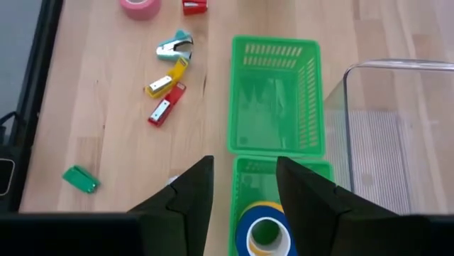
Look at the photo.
Suppose the gripper grabbed at its current spot and missed the teal stapler remover at 176,45; from the camera's view, was the miss to the right or left of the teal stapler remover at 176,45? -> right
Gripper yanks the teal stapler remover at 176,45 sideways, camera view: which way does it go, left or right? -> right
